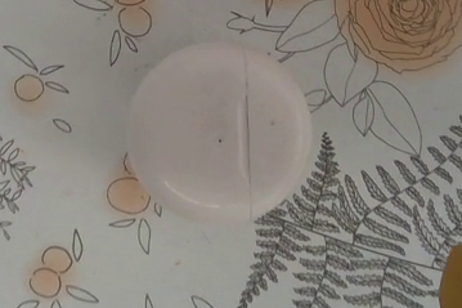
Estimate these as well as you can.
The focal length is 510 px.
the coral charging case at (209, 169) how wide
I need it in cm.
4.9 centimetres

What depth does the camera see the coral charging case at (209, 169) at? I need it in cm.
About 13.3 centimetres from the camera.

